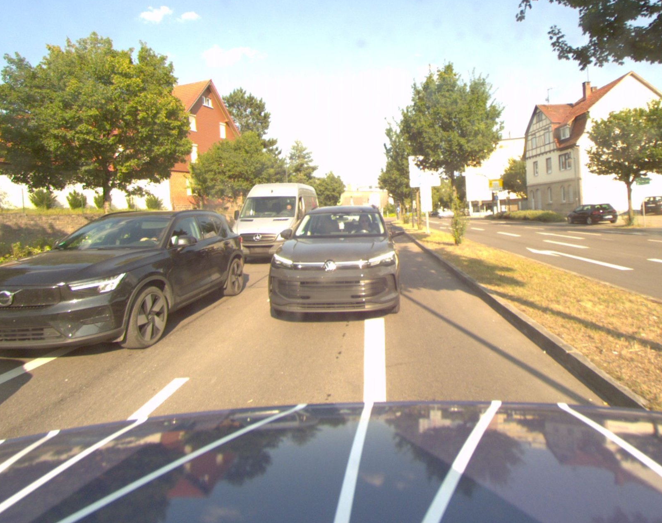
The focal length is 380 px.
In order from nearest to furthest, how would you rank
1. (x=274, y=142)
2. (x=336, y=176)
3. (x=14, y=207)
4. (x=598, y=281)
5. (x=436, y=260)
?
(x=598, y=281) → (x=436, y=260) → (x=14, y=207) → (x=274, y=142) → (x=336, y=176)

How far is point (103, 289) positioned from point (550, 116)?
133ft

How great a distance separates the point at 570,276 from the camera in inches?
319

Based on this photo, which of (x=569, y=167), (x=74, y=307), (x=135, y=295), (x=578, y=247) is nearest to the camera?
(x=74, y=307)

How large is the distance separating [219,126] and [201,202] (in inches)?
325

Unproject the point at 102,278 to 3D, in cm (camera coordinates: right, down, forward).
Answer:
(-244, 15, 444)

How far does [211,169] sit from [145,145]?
28.7 ft

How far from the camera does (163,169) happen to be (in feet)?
62.0

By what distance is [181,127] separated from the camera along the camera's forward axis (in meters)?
16.8

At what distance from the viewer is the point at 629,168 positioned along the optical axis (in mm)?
19744

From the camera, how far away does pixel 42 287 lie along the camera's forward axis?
413 cm

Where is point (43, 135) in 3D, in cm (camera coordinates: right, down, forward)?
(-991, -447, 1384)

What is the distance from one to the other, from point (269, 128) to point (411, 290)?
4025 centimetres

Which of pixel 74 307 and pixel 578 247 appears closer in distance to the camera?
pixel 74 307

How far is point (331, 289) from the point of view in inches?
187

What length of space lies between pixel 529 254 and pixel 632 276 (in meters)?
4.08

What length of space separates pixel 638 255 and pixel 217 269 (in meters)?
12.2

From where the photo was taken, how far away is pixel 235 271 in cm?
741

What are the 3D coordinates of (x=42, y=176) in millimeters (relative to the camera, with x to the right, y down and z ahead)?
(-10233, -3158, 14422)

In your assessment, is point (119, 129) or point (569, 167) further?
point (569, 167)

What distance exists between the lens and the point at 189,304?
572cm

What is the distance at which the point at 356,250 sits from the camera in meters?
5.57
